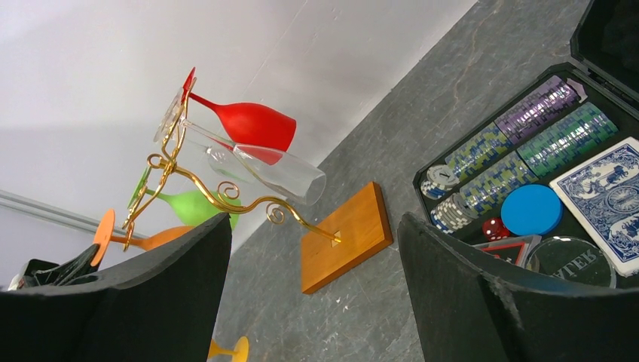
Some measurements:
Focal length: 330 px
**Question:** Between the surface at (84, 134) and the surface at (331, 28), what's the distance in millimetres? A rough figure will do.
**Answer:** 593

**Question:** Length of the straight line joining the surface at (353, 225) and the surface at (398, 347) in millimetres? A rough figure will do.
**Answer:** 202

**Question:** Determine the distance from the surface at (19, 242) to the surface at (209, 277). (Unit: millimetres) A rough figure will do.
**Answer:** 976

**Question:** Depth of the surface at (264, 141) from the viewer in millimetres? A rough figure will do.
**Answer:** 483

